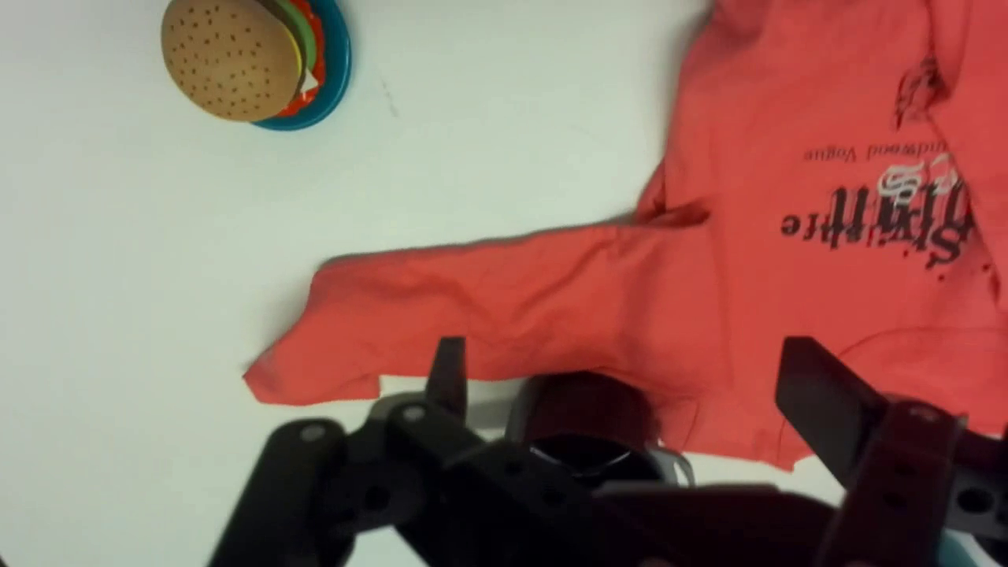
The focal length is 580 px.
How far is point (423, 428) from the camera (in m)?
0.11
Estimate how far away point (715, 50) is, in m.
0.31
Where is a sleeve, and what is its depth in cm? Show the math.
Position in the image: (586, 298)
Opposite edges: (298, 321), (714, 304)
Span in pixels = √((714 − 298)² + (321 − 304)²) = 416 px
Physical span ≈ 28.6 cm
Distance from the camera = focal length × physical span ÷ span in pixels = 580 × 28.6 ÷ 416 = 39.9 cm
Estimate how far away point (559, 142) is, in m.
0.36
